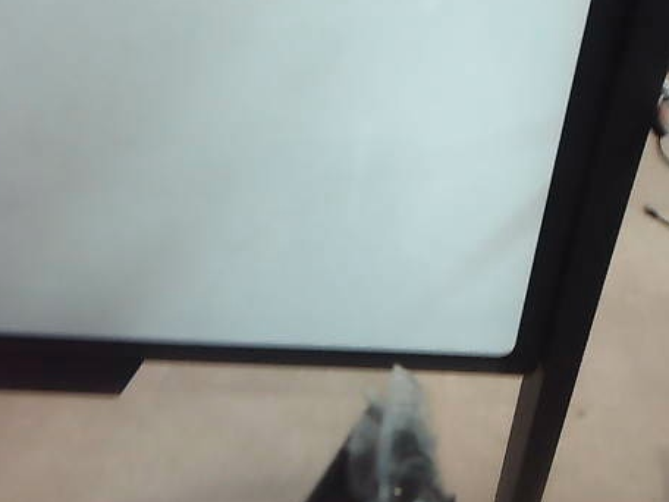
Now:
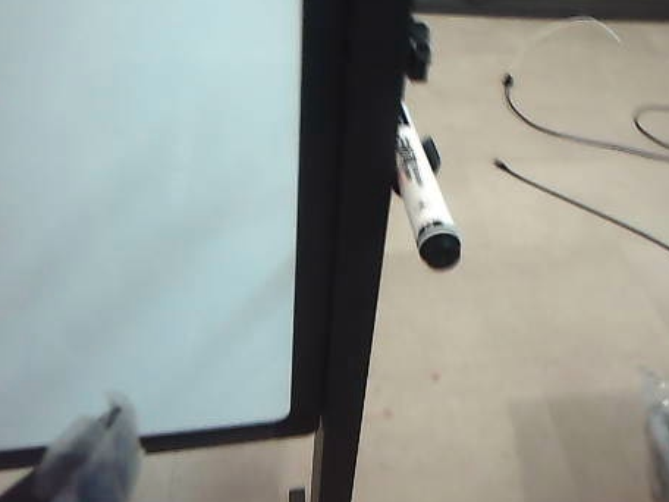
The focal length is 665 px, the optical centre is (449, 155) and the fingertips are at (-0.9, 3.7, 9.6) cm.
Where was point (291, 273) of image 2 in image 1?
[539, 202]
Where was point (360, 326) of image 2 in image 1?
[595, 261]
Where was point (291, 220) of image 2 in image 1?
[549, 151]
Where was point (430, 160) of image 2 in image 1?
out of view
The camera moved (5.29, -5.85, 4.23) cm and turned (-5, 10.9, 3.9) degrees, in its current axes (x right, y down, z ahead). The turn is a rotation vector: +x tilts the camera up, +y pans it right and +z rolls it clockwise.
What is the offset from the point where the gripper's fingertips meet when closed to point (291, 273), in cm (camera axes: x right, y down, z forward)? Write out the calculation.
Match in image 1: (539, 202)
Lens distortion: small
Without the rotation = (539, 202) rotated by (5, -10.9, -3.9) degrees = (413, 142)
Disparity in y = 142 - 273 = -131 px
Pixels from centre = 142 - 155 = -13 px
Depth = (focal length × move down - pixels from centre × move ahead) / disparity = (665 × (-5.85) - (-13) × 4.23) / (-131) = (-3890.25 - (-54.99)) / (-131) = -3835.26 / (-131) = 29.3 cm
Right of the camera = (x - centre x) × depth / focal length = (291 - 449) × 29.3 / 665 = -7.0 cm
Down from the camera = (y - centre y) × depth / focal length = (273 - 155) × 29.3 / 665 = 5.2 cm
Offset = (right, down, depth) - fingertips = (-7.0, 5.2, 29.3) - (-0.9, 3.7, 9.6) = (-6.1, 1.5, 19.7) cm
Between the fingers? no
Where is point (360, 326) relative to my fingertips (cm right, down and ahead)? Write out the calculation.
Match in image 1: (595, 261)
Lens distortion: small
Without the rotation = (595, 261) rotated by (5, -10.9, -3.9) degrees = (470, 195)
Disparity in y = 195 - 326 = -131 px
Pixels from centre = 195 - 155 = 40 px
Depth = (focal length × move down - pixels from centre × move ahead) / disparity = (665 × (-5.85) - 40 × 4.23) / (-131) = (-3890.25 - 169.2) / (-131) = -4059.45 / (-131) = 31.0 cm
Right of the camera = (x - centre x) × depth / focal length = (360 - 449) × 31.0 / 665 = -4.1 cm
Down from the camera = (y - centre y) × depth / focal length = (326 - 155) × 31.0 / 665 = 8.0 cm
Offset = (right, down, depth) - fingertips = (-4.1, 8.0, 31.0) - (-0.9, 3.7, 9.6) = (-3.2, 4.3, 21.4) cm
Between the fingers? no
